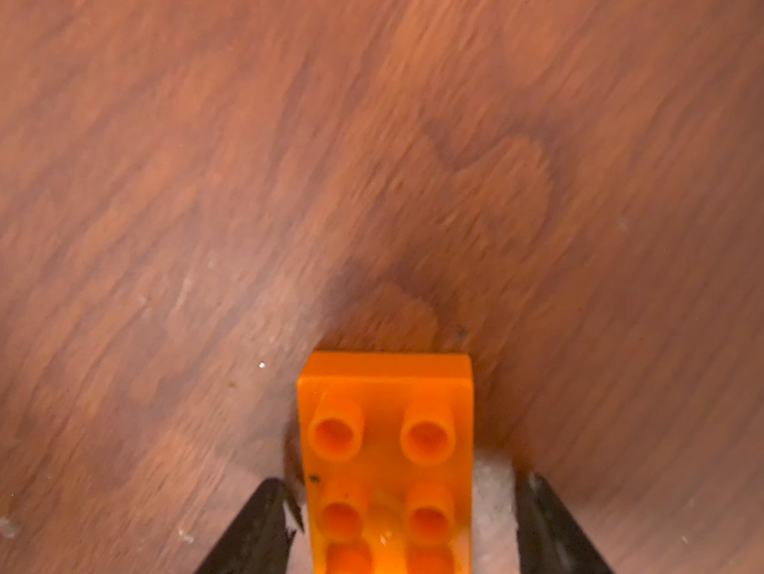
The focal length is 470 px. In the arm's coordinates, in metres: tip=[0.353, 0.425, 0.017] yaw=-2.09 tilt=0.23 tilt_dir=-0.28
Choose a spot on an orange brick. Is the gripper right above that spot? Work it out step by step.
Orange brick: pixel (386, 389)
Going straight down, the gripper lands at: (412, 508)
Gap right in the picture ~ -0.005 m
Gap up in the picture ~ 0.031 m
Picture right, in the arm's axes = (cos(yaw), sin(yaw)) = (cos(-2.09), sin(-2.09)) = (-0.496, -0.868)
Picture up, in the arm's axes = (-sin(yaw), cos(yaw)) = (0.868, -0.496)
Move = gap right * picture right + gap up * picture up = -0.005 * (-0.496, -0.868) + 0.031 * (0.868, -0.496) = (0.029, -0.011) m
Goal = tip + move = (0.353, 0.425) + (0.029, -0.011) = (0.382, 0.414) m
Length of the move = sqrt(0.029**2 + (-0.011)**2) = 0.031 m
Lined up (within 0.02 m)? 0.031 >= 0.02, so no
